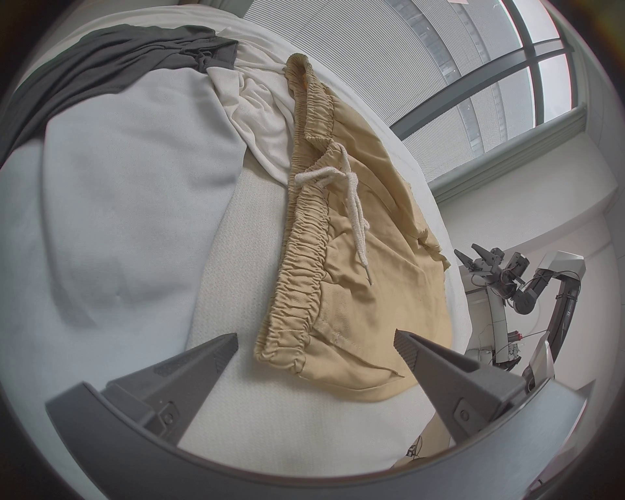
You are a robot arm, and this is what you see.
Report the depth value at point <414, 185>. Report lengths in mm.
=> Somewhere near 568 millimeters.
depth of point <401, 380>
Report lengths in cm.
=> The depth is 15.0 centimeters.
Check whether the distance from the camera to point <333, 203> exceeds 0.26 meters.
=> No
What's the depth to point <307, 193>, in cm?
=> Roughly 13.4 centimeters.
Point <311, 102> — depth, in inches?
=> About 5.1 inches from the camera.
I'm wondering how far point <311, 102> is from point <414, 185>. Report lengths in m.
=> Roughly 0.604 meters in a straight line.
